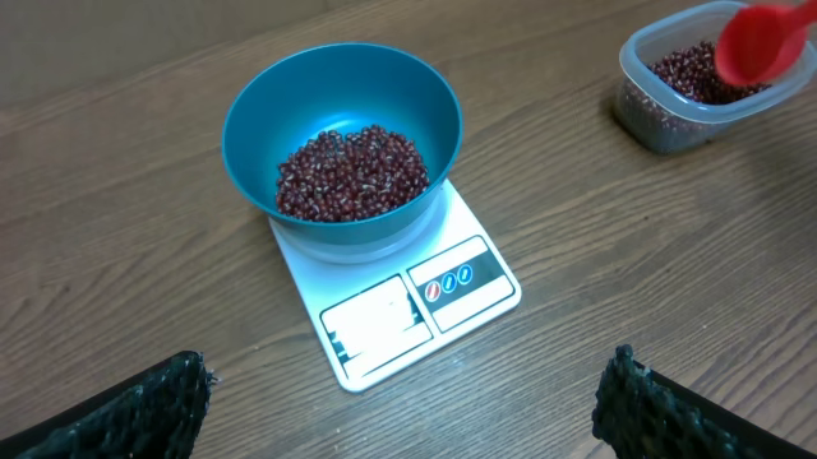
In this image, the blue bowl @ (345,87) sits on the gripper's left.
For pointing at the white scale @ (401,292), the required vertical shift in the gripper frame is down.
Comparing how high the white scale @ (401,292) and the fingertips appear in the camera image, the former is higher.
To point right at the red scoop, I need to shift 0.292 meters right and 0.062 meters up.
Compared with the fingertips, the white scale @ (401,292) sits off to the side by 0.006 meters left.
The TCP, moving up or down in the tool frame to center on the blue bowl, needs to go 0.027 meters up.
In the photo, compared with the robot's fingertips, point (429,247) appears higher.
